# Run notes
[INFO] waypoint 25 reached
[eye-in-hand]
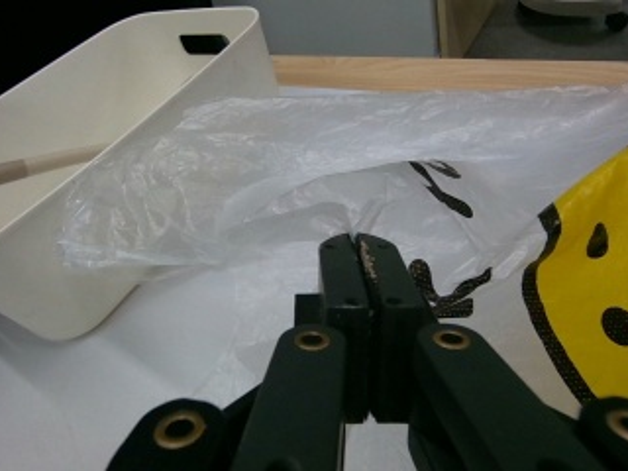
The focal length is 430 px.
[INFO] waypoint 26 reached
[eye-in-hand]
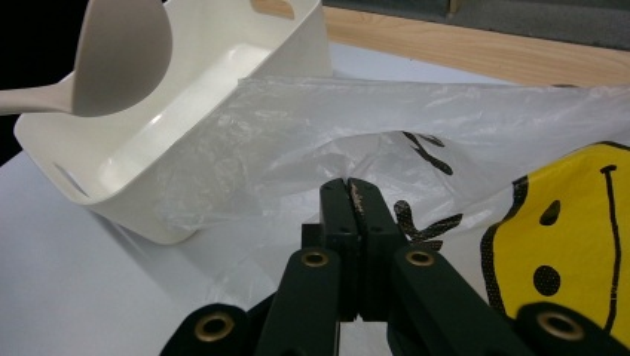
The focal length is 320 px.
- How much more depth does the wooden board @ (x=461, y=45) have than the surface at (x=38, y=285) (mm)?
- 66 mm
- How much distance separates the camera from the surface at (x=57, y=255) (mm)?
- 322 mm
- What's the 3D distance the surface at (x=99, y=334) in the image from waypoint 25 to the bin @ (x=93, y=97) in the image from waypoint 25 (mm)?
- 253 mm
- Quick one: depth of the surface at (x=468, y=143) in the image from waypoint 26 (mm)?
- 253 mm
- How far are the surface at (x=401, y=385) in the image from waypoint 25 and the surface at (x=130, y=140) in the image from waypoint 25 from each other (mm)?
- 217 mm
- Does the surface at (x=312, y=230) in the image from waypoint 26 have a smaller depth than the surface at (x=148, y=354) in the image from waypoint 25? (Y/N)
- Y
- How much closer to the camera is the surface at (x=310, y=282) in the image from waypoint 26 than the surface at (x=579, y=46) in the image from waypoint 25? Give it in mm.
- 1314 mm
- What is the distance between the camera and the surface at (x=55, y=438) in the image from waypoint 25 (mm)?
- 229 mm
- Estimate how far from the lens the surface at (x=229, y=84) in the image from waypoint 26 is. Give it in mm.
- 406 mm
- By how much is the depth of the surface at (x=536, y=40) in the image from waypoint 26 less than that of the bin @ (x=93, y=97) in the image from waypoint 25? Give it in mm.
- 63 mm
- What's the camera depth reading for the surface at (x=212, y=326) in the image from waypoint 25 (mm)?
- 250 mm
